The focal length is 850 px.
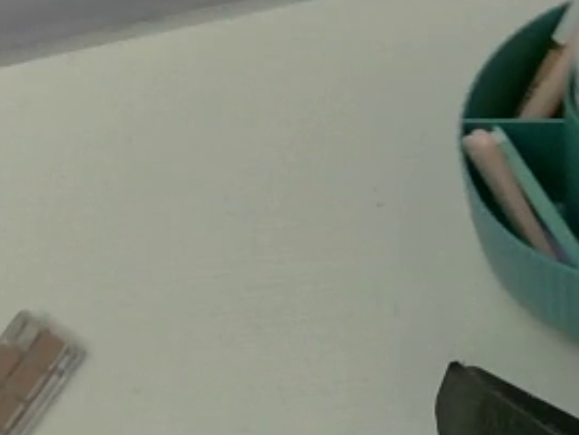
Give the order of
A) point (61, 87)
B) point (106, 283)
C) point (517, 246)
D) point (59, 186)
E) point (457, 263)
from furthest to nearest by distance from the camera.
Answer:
1. point (61, 87)
2. point (59, 186)
3. point (106, 283)
4. point (457, 263)
5. point (517, 246)

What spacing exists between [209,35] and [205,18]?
37 millimetres

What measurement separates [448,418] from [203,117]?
42.6 centimetres

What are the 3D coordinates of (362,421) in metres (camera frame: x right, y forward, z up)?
(0.035, 0.423, -0.101)

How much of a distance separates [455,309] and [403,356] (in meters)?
0.04

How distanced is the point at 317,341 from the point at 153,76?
23.4 cm

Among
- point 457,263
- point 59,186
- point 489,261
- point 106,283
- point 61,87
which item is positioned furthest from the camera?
point 61,87

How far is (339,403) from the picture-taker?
430 mm

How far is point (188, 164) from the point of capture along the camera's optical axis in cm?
53.4

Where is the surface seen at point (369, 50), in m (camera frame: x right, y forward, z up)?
(0.048, 0.539, 0.102)

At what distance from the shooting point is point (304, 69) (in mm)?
547

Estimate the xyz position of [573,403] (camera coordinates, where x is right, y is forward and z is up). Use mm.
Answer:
(129, 402, -86)

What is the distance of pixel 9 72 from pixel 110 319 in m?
0.24

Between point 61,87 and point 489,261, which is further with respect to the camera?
point 61,87

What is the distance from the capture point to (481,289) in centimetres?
44.2

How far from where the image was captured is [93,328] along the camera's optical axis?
49.2 cm

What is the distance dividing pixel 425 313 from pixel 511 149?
109 millimetres

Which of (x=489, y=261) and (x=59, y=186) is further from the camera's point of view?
(x=59, y=186)

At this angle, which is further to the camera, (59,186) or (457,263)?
(59,186)

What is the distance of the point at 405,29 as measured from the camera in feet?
1.77

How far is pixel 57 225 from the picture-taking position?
0.54 m

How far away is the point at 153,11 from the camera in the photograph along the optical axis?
63.0cm

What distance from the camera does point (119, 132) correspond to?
564mm
